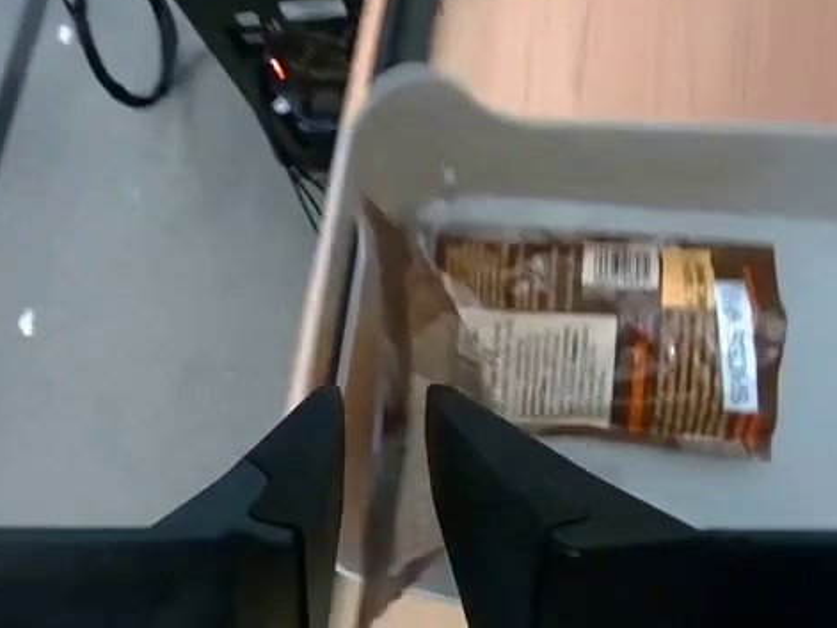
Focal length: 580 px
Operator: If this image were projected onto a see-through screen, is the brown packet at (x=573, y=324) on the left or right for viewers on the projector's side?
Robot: right
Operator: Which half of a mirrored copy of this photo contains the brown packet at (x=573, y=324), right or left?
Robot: left
